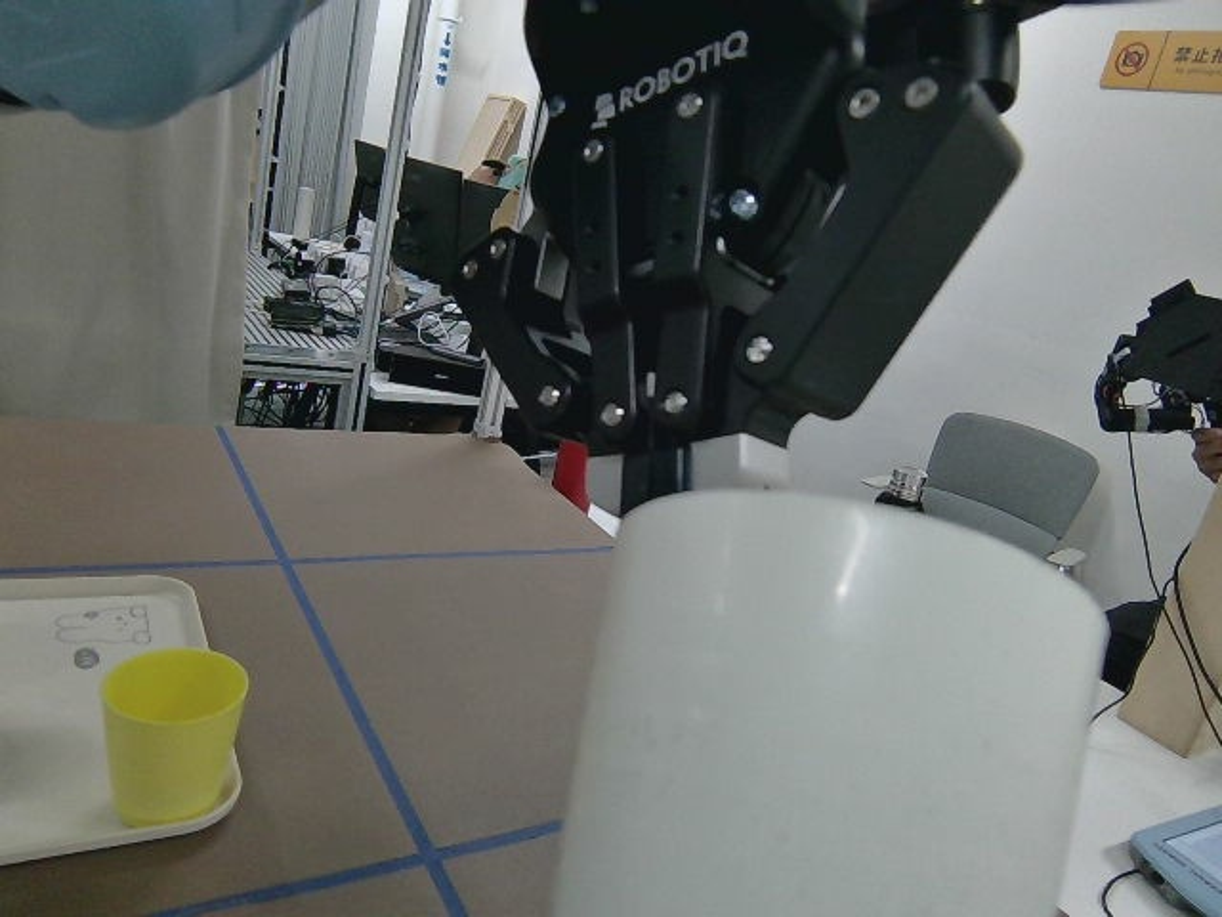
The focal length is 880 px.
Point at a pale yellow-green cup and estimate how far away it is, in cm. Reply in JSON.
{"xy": [172, 702], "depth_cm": 53.5}
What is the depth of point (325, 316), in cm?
202.5
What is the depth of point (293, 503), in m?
0.990
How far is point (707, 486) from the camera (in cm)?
16.2
